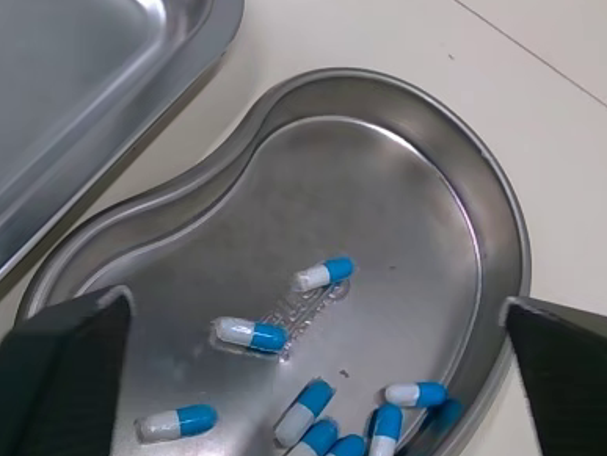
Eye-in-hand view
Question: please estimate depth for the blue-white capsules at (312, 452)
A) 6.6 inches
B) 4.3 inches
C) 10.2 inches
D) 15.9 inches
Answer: A

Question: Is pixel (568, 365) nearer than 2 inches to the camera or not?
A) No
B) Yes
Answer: A

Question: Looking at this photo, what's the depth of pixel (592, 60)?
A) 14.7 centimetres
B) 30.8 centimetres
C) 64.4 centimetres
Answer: B

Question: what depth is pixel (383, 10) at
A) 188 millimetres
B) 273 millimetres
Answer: B

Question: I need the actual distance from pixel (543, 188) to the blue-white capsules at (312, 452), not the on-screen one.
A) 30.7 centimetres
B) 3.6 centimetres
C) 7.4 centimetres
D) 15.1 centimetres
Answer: D

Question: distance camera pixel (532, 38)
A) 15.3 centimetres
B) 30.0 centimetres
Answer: B

